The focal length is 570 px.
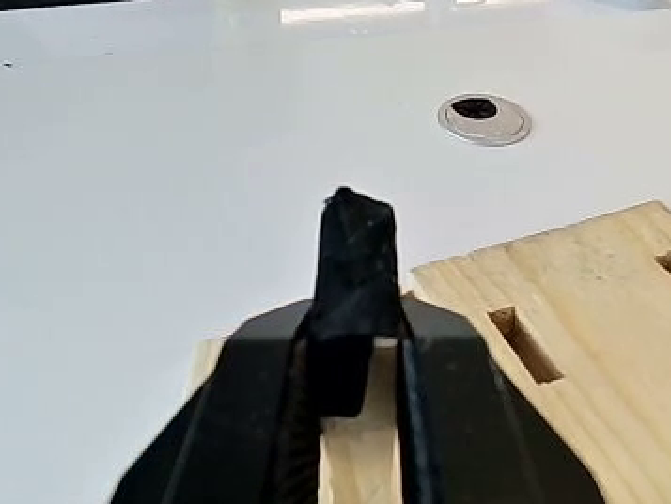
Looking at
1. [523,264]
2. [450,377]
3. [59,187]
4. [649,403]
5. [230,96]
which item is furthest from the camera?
[230,96]

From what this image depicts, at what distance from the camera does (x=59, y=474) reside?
190 mm

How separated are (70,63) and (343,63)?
18.4cm

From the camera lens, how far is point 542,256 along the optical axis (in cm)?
23.7

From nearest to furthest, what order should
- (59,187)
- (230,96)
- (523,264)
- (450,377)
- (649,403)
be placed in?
(450,377) < (649,403) < (523,264) < (59,187) < (230,96)

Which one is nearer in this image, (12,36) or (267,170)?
(267,170)

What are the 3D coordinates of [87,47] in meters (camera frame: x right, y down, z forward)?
(-0.173, -0.142, 0.410)

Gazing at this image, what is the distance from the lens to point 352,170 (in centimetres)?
31.9

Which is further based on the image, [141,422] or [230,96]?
[230,96]

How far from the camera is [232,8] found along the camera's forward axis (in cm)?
47.3

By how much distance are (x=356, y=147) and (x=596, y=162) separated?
14.1cm

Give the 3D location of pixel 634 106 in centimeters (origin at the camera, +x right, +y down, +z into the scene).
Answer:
(20.0, -9.7, 38.0)

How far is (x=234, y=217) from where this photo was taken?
0.943 feet

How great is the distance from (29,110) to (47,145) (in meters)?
0.042

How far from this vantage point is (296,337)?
83 millimetres

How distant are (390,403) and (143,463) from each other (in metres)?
0.038

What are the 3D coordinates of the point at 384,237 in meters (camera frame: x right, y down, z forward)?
(0.008, -0.002, 0.095)

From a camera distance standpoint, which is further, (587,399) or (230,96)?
(230,96)

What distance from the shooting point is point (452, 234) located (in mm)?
283

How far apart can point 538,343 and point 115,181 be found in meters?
0.225

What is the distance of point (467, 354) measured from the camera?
0.076 metres

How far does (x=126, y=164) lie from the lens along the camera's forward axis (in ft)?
1.035

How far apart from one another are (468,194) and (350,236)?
224mm
